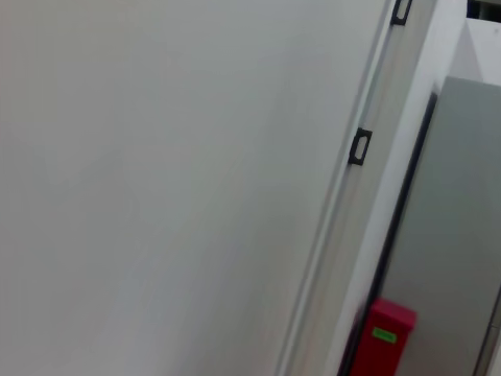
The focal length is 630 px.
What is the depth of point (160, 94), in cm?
55.2
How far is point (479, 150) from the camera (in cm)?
241.8
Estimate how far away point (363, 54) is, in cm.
114.6
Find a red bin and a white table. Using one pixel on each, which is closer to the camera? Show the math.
Red bin: pixel (382, 369), depth ≈ 244.3 cm
White table: pixel (88, 185), depth ≈ 49.3 cm
Comparison: 49.3 < 244.3
Closer: white table
